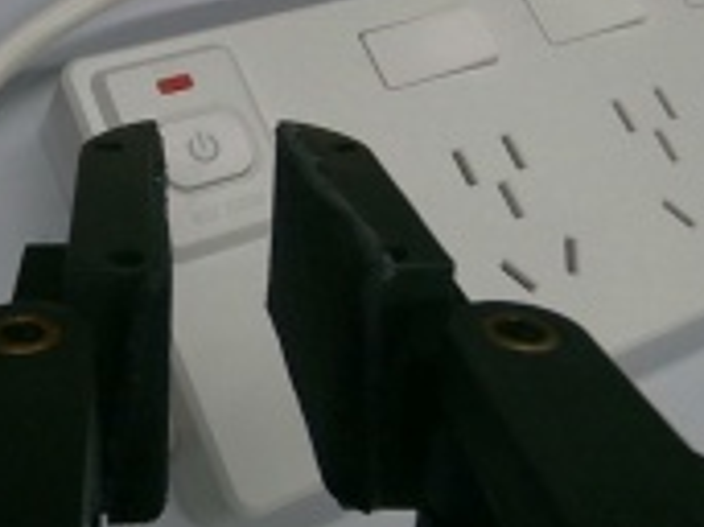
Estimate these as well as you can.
1. What depth does the camera see the power button at column 203, row 150 at?
A: 0.084 meters
B: 0.159 meters
B
2. Distance of the spot at pixel column 553, row 397 from the lens?
A: 0.105 meters
B: 0.073 meters
C: 0.051 meters
D: 0.150 meters
B
3. How much more distant from the viewpoint is the spot at pixel column 512, row 22 than the spot at pixel column 39, row 142?
A: 0.029 meters
B: 0.044 meters
A
4. Distance, the spot at pixel column 39, row 142 to the spot at pixel column 607, row 492?
A: 0.322 meters
B: 0.214 meters
C: 0.142 meters
C
5. which of the power strip at column 524, row 195 and the spot at pixel column 607, row 492 does the camera see from farther away
A: the power strip at column 524, row 195
B: the spot at pixel column 607, row 492
A
6. Do you think the spot at pixel column 611, row 43 or the spot at pixel column 100, row 236 is closer to the camera?
A: the spot at pixel column 611, row 43
B: the spot at pixel column 100, row 236
B
7. Estimate depth: the spot at pixel column 483, row 104.
A: 0.091 meters
B: 0.043 meters
C: 0.193 meters
D: 0.405 meters
C
